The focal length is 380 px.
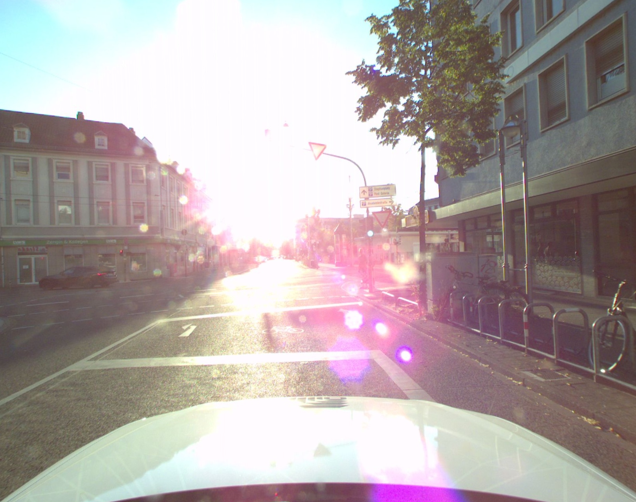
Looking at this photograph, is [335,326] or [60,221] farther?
[60,221]

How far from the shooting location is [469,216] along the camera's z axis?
15.6 metres

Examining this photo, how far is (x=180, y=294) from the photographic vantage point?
1670 cm

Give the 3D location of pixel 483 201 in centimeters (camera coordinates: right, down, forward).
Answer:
(526, -156, 1228)

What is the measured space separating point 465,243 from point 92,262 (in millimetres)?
30537

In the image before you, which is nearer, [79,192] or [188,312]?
[188,312]

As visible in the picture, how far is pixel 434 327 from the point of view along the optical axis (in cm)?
758

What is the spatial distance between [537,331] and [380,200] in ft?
31.4

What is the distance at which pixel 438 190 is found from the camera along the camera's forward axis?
19.2 m

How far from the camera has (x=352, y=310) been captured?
35.7ft

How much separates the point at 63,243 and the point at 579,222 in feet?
116

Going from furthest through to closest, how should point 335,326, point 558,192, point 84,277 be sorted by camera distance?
1. point 84,277
2. point 558,192
3. point 335,326

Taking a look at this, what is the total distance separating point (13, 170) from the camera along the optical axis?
3048 cm

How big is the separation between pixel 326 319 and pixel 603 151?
8.10 m

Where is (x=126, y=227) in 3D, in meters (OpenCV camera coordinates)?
(-17.41, -2.11, 34.18)

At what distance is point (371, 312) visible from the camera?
34.0 feet

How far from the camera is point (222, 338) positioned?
7.30 metres

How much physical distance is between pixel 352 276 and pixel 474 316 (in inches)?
725

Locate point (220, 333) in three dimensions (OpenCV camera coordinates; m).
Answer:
(-2.02, 1.68, 7.83)

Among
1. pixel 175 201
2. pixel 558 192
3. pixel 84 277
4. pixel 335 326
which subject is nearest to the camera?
pixel 335 326

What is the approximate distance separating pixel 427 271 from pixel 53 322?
10.4 m

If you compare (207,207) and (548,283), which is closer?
(548,283)

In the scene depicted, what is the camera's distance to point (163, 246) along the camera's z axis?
36.4 meters
